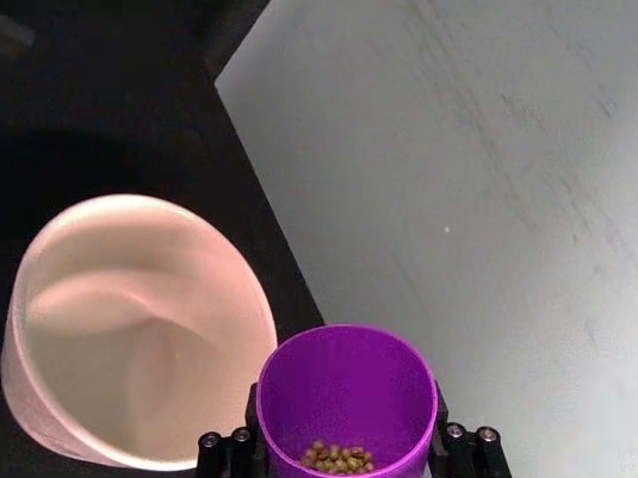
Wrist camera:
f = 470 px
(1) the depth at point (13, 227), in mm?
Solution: 264 millimeters.
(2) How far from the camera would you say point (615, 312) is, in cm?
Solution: 55.4 centimeters.
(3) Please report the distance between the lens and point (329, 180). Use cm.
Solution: 75.3 centimeters.
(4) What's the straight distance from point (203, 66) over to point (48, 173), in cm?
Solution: 23.6 centimeters.
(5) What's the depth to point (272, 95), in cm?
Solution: 80.3 centimeters.
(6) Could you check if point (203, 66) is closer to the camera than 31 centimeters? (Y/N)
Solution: N.
